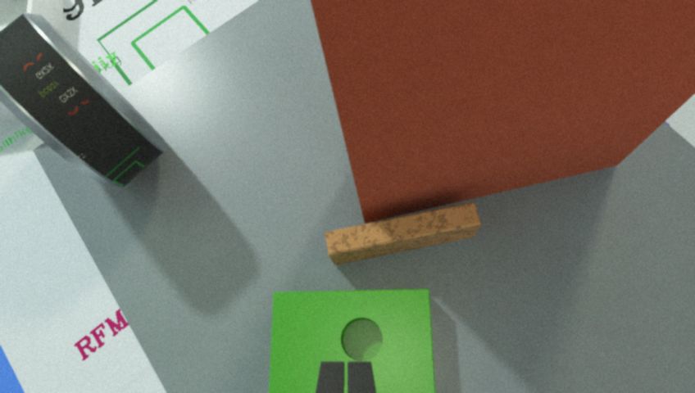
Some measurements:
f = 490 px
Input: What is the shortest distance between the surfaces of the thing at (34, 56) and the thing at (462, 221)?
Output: 9 cm
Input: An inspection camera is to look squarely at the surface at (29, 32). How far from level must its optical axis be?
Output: 85 degrees
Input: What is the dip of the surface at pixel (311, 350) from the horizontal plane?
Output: 0 degrees
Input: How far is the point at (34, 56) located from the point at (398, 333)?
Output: 19 cm
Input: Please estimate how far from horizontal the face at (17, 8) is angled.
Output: 0 degrees
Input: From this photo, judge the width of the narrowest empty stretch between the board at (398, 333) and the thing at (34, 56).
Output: 9 cm
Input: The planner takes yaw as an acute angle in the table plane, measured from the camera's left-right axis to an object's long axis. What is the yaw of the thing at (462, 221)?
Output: 10 degrees
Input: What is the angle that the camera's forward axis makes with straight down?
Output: 20 degrees
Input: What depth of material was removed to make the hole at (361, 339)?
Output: 1 cm
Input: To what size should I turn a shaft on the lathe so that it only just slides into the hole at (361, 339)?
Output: 2 cm
